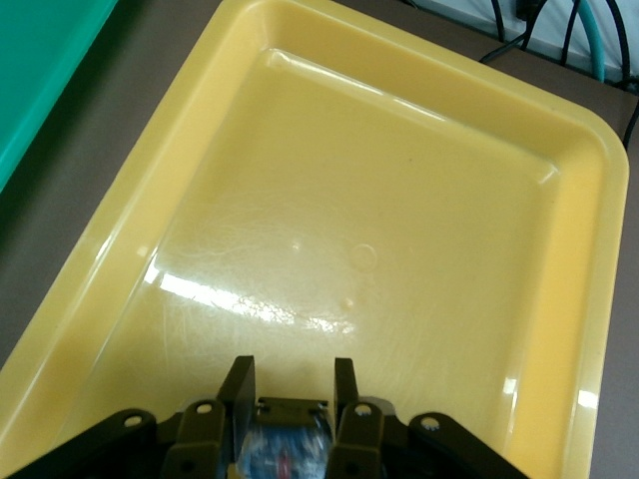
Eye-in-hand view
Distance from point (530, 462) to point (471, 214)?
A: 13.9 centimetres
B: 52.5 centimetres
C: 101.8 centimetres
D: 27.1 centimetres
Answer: A
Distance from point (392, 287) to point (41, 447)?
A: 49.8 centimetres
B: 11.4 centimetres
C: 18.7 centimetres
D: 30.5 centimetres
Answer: C
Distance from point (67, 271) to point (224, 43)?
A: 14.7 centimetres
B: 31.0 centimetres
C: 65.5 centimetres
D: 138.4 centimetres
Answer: A
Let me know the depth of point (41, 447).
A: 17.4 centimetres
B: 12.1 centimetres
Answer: A
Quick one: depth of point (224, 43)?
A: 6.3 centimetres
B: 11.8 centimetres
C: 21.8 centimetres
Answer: C
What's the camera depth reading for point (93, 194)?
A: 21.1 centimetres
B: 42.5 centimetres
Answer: A
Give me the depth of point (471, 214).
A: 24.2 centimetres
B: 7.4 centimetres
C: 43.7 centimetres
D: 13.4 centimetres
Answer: A
